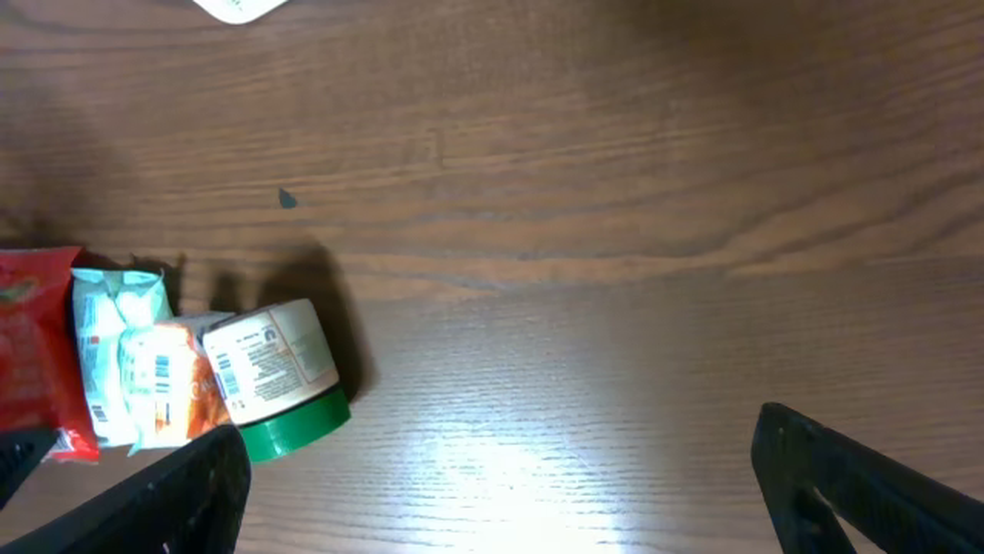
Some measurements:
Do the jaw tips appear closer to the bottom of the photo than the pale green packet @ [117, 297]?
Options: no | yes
yes
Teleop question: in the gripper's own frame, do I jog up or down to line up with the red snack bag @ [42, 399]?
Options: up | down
down
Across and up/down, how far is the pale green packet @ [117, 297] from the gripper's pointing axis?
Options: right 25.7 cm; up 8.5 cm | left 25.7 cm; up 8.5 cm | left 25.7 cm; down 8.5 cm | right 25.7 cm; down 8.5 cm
left 25.7 cm; down 8.5 cm
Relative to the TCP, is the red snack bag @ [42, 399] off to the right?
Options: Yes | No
No
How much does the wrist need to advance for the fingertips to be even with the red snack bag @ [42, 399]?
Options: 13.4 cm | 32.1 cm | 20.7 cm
20.7 cm
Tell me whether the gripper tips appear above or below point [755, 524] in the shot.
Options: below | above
above
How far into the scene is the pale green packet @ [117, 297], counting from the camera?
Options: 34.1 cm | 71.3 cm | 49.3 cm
34.1 cm
